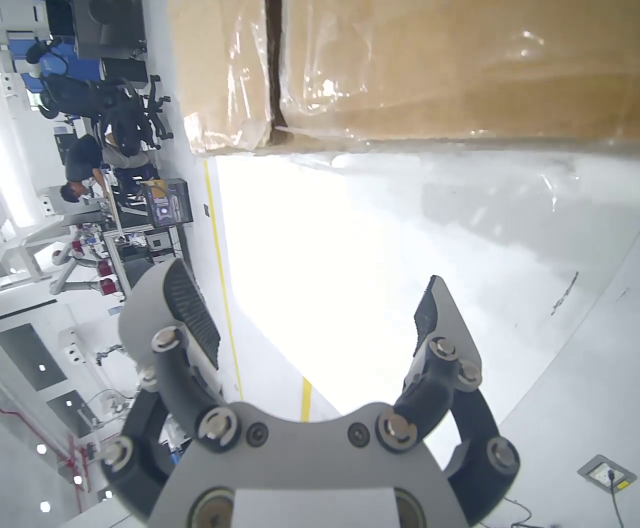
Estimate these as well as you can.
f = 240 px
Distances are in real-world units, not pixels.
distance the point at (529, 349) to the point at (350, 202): 0.22 metres
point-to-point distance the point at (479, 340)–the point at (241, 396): 4.16 metres
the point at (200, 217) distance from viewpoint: 2.61 metres
